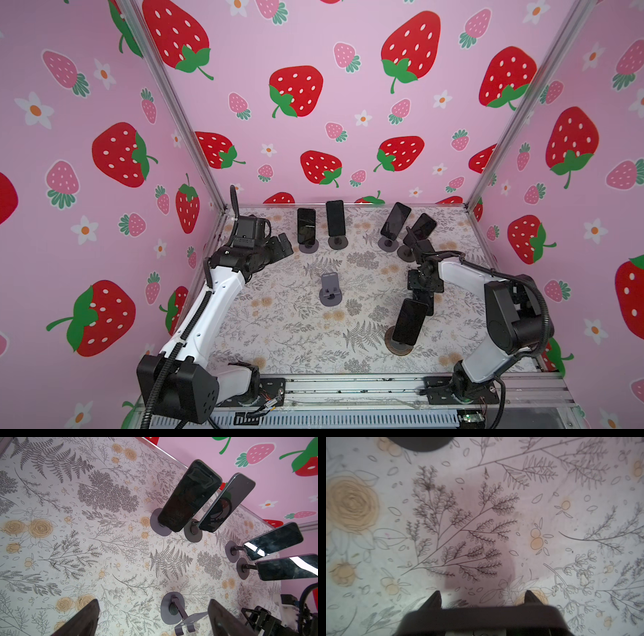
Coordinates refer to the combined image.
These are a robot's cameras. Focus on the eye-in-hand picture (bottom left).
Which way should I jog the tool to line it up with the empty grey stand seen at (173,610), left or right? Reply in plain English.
The side of the gripper that the empty grey stand seen at (173,610) is on is the right.
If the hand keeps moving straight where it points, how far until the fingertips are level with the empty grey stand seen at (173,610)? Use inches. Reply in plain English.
For the fingertips to be even with the empty grey stand seen at (173,610), the arm must advance 5.7 inches.
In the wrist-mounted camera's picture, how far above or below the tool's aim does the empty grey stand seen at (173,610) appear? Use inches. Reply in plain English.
Aligning the fingers with the empty grey stand seen at (173,610), as seen in the wrist camera, takes a vertical move of 9.0 inches down.
